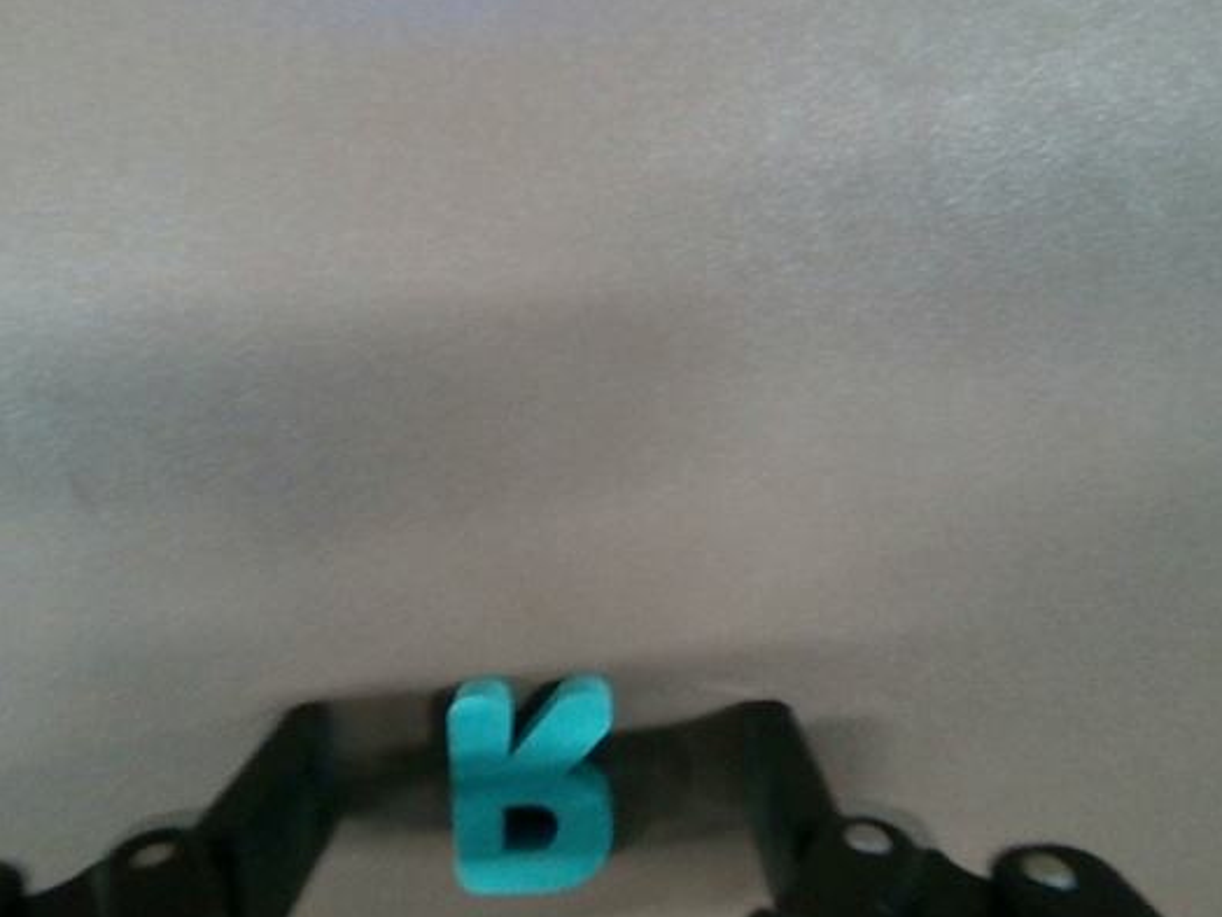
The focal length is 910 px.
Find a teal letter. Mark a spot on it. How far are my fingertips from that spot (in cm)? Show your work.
Where the fingertips would meet: pixel (540, 733), depth ~ 16.4 cm
Teal letter: pixel (535, 815), depth ~ 15.0 cm
Forward = object depth - fingertip depth = 15.0 - 16.4 = -1.4 cm
Right of the fingertips ~ 0.0 cm
Down from the fingertips ~ 0.9 cm
Total distance = sqrt(forward**2 + right**2 + down**2) = sqrt((-1.4)**2 + 0.0**2 + 0.9**2) = 1.7 cm
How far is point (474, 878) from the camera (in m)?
0.146
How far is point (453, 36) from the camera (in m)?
0.136
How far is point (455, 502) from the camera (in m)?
0.146
